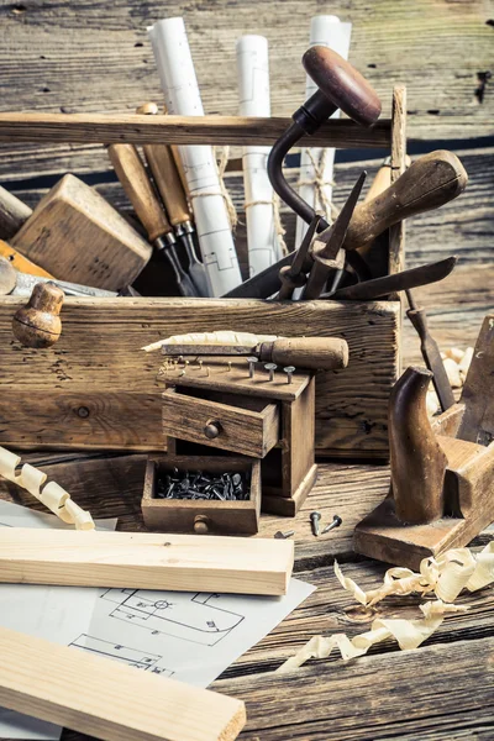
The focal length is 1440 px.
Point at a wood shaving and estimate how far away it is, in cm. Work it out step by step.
Pixel: (213, 339)
Opposite edges: (141, 347), (277, 336)
Size in the image = √((277 − 141)² + (347 − 336)²) = 136 px
Actual size ≈ 12.6 cm
Distance from the camera = focal length × actual size / size in the image = 1440 × 12.6 / 136 = 133.4 cm
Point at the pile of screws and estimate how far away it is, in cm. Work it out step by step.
Pixel: (204, 485)
Opposite edges: (157, 484), (250, 487)
Size in the image = √((250 − 157)² + (487 − 484)²) = 93 px
Actual size ≈ 8.3 cm
Distance from the camera = focal length × actual size / size in the image = 1440 × 8.3 / 93 = 128.5 cm
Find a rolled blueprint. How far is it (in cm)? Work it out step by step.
Pixel: (195, 156)
Opposite edges: (166, 20), (227, 289)
Size in the image = √((227 − 166)² + (289 − 20)²) = 276 px
Actual size ≈ 29.8 cm
Distance from the camera = focal length × actual size / size in the image = 1440 × 29.8 / 276 = 155.5 cm
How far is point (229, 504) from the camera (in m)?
1.257
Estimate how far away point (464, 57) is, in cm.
179.7
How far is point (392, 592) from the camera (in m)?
1.184
